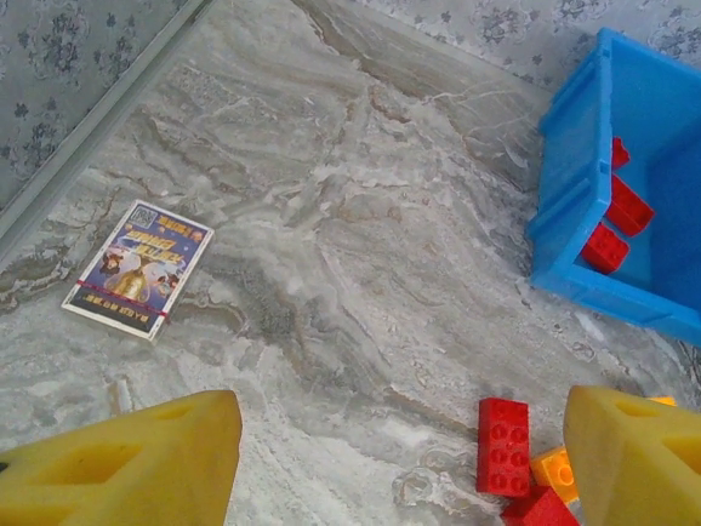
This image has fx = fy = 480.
[request] If the red lego @ (502, 438) is pushed straight away from the small printed card @ (127, 289), which way does the red lego @ (502, 438) slide in the image, left or right?
[reply] right
[request] With x counting up from the image's left edge, would assigning the small printed card @ (127, 289)'s x to the red lego @ (502, 438) by mistake give an x that is too small or too large?
[reply] too small
